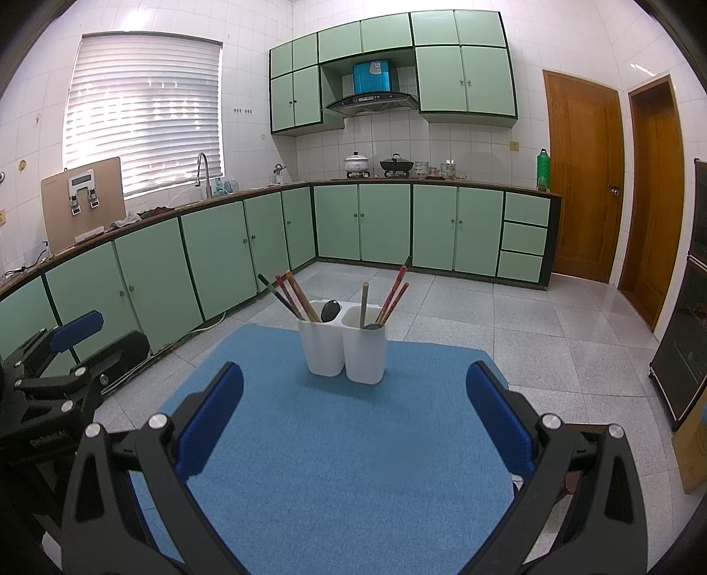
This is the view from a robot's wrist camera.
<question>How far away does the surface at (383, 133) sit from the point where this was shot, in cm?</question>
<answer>235.1</answer>
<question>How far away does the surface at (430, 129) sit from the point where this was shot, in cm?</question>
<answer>214.8</answer>
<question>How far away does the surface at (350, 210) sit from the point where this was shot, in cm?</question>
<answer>229.0</answer>
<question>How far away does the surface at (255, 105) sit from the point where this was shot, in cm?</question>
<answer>209.2</answer>
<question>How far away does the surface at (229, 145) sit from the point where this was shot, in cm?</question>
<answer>199.9</answer>
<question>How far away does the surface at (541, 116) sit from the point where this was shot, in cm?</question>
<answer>161.1</answer>
